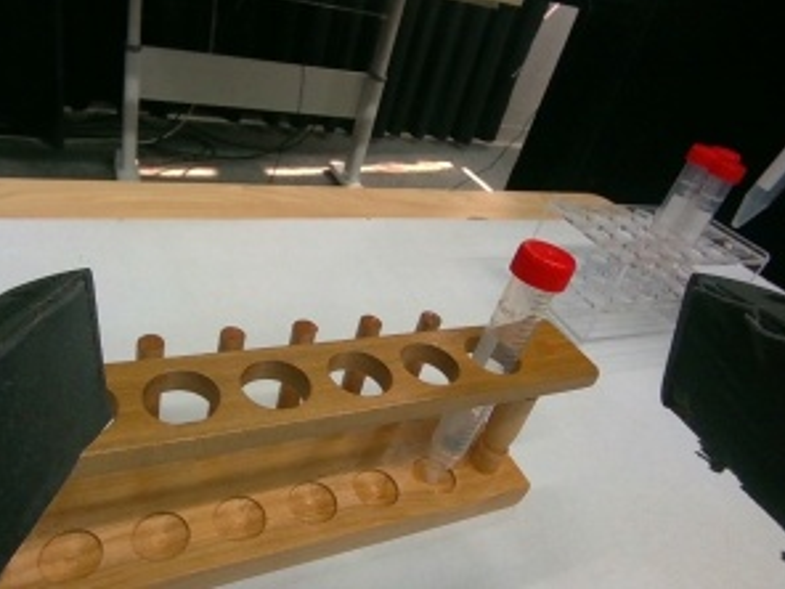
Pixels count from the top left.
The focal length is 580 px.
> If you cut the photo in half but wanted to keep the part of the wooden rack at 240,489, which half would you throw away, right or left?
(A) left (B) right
(B)
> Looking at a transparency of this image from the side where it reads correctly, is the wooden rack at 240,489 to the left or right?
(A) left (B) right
(A)
